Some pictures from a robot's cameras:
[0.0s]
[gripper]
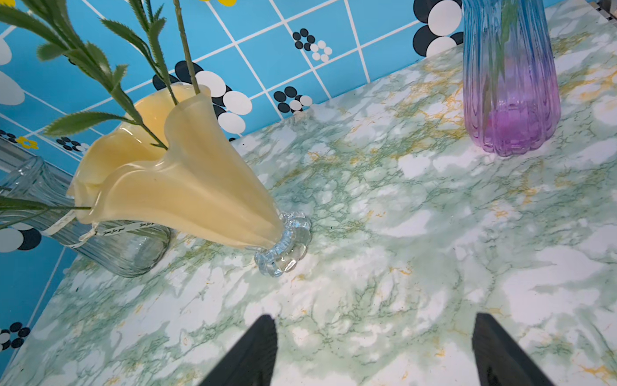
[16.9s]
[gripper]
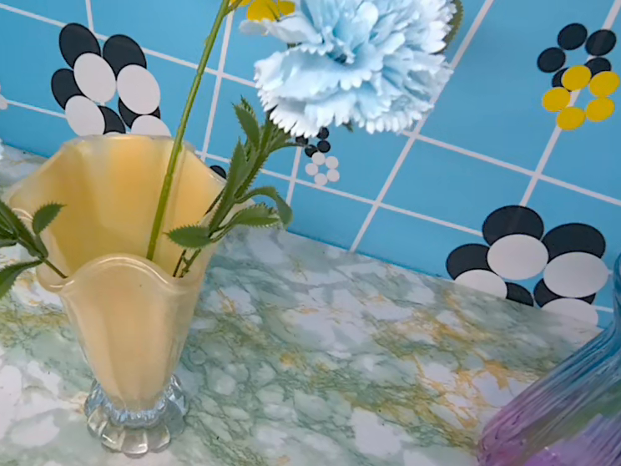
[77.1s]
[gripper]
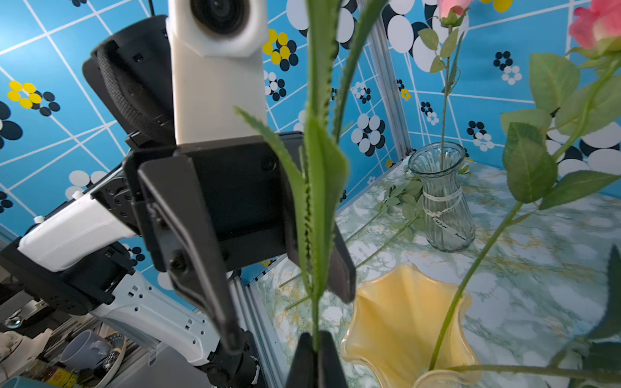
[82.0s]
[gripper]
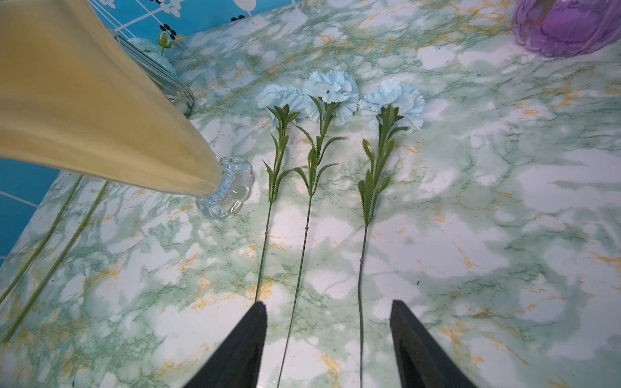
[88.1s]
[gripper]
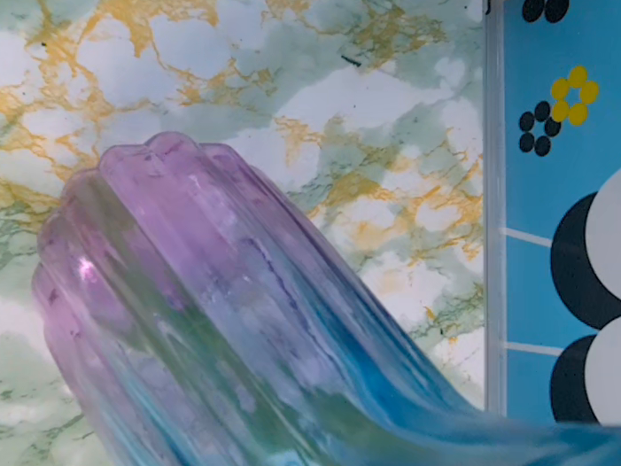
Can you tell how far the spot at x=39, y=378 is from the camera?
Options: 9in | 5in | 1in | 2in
9in
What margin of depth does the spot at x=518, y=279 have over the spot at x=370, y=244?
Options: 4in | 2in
4in
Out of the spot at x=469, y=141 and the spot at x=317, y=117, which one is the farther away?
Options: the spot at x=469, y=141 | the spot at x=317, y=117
the spot at x=469, y=141
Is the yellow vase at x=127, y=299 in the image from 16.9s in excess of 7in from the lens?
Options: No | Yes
Yes
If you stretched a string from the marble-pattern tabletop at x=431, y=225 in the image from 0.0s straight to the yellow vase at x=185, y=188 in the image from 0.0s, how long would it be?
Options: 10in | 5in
10in
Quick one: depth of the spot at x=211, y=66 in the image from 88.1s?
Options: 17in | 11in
11in
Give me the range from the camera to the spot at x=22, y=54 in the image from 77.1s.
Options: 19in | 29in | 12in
19in
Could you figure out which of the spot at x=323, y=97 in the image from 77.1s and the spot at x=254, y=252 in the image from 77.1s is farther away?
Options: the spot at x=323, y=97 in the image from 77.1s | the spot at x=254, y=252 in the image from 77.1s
the spot at x=254, y=252 in the image from 77.1s
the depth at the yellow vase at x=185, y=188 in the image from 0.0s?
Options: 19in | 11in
11in
